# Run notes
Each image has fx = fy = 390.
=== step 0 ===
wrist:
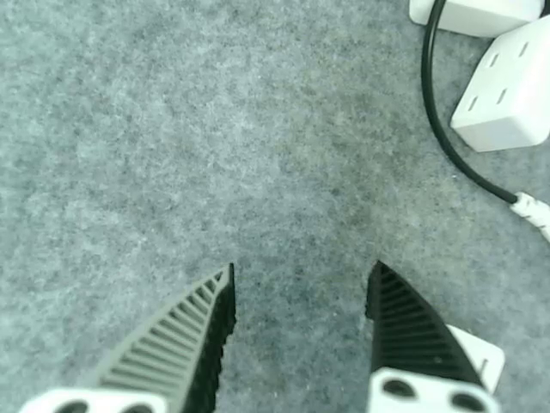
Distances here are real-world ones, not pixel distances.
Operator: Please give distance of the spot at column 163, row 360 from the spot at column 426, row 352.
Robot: I'd say 5.6 cm.
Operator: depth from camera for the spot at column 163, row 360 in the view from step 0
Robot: The depth is 8.4 cm.
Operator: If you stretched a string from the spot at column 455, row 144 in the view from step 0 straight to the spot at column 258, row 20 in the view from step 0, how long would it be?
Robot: Looks like 9.4 cm.
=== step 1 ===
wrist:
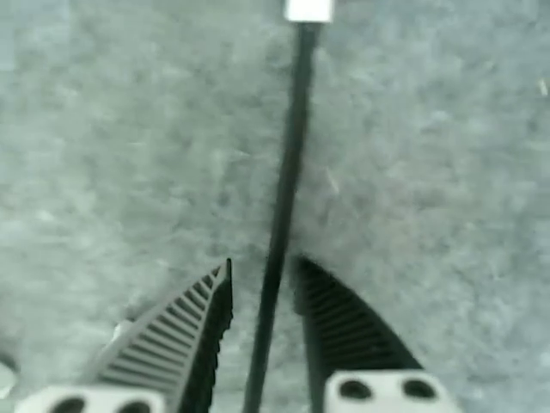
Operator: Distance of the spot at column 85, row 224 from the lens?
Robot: Approximately 12.7 cm.
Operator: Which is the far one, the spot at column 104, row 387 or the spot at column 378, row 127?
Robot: The spot at column 378, row 127 is deeper.
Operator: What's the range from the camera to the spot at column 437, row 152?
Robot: Roughly 11.2 cm.
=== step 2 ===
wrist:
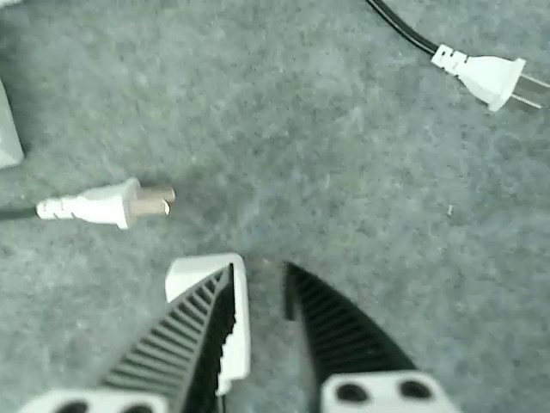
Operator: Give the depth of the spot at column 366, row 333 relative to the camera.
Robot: The camera is 9.4 cm from the spot at column 366, row 333.
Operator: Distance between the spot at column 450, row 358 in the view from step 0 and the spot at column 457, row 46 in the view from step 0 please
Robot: My estimate is 13.4 cm.
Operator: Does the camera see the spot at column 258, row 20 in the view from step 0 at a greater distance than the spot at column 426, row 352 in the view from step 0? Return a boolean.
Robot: True
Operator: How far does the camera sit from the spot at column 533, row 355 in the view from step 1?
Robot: It's about 13.2 cm away.
